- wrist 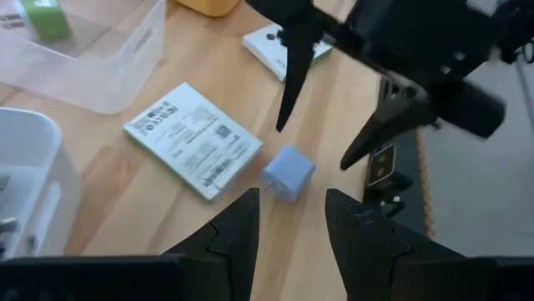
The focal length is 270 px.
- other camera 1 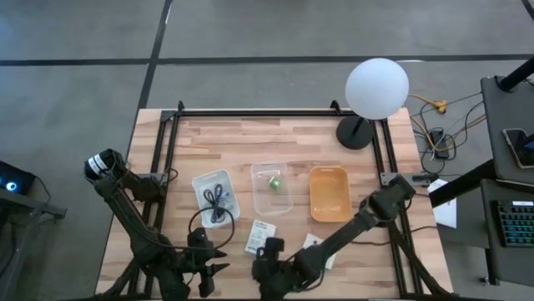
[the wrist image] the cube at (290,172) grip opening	4.4 cm.
